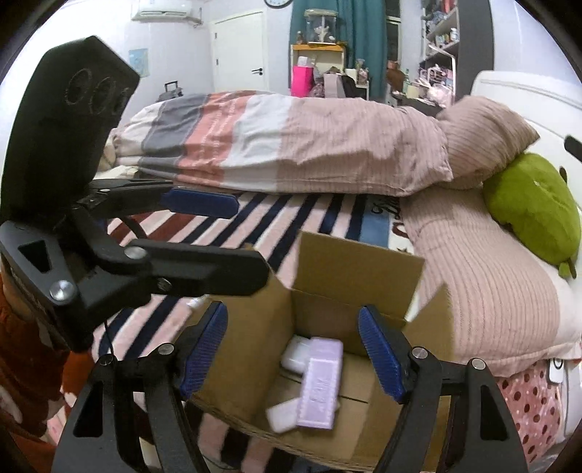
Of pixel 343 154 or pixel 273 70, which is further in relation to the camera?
pixel 273 70

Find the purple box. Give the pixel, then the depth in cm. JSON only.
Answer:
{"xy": [319, 385], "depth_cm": 21.5}

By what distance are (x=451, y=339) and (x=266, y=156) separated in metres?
0.55

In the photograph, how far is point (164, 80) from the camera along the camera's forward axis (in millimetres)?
1873

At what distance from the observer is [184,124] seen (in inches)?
24.43

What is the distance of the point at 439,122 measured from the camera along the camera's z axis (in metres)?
0.40

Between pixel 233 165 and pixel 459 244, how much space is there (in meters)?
0.57

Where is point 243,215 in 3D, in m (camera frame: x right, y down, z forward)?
(-0.115, -0.082, 0.552)

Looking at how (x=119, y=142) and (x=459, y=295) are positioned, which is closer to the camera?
(x=459, y=295)

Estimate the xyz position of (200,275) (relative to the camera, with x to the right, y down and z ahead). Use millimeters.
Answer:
(-29, 9, 68)

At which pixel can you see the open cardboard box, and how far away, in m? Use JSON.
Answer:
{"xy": [356, 269], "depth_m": 0.215}

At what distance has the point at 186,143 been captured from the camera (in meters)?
0.59

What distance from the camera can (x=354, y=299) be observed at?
0.741 feet

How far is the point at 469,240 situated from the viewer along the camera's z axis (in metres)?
0.34

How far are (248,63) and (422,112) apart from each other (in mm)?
2656

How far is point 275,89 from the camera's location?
2.54 m

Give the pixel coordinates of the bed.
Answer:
(483, 276)

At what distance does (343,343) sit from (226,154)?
562 millimetres

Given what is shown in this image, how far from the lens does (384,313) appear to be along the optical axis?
0.21 m

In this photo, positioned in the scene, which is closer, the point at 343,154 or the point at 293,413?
the point at 293,413
